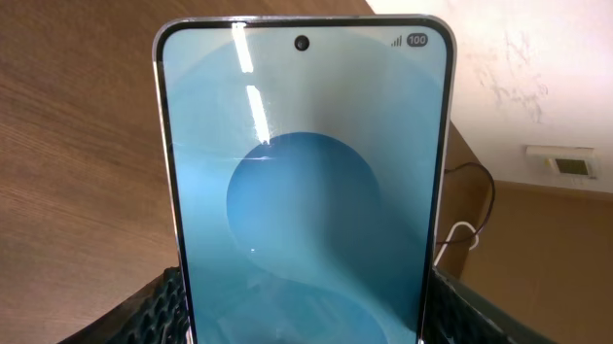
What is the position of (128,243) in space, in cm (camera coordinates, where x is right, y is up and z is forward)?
(-19.9, -8.0, 35.2)

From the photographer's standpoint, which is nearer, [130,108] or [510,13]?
[130,108]

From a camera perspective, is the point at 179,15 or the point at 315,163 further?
the point at 179,15

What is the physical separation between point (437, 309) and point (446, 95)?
58 mm

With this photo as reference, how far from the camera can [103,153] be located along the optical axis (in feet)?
1.076

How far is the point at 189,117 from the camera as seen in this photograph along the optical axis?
0.080 metres

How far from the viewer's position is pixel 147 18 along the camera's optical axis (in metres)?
0.340

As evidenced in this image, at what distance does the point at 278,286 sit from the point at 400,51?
0.071 metres

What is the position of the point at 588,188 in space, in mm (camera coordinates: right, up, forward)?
(719, -41, 794)

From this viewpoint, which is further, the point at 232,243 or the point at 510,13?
the point at 510,13

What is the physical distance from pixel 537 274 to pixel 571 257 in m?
0.089

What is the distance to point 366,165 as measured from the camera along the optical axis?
82 millimetres

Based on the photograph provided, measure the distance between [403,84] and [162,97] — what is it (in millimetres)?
59

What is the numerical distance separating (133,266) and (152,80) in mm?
212

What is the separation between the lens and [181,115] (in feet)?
0.261

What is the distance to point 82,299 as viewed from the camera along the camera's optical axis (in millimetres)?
330

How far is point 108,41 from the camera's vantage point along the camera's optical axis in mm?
320

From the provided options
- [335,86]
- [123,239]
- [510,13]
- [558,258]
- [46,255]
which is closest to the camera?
[335,86]

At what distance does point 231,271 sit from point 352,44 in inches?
2.72

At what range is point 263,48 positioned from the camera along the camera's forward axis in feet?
0.249

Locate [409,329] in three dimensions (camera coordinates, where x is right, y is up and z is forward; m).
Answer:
(0.031, -0.047, 0.093)

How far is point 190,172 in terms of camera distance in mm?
83

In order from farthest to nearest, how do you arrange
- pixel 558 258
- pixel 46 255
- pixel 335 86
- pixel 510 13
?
pixel 558 258 → pixel 510 13 → pixel 46 255 → pixel 335 86
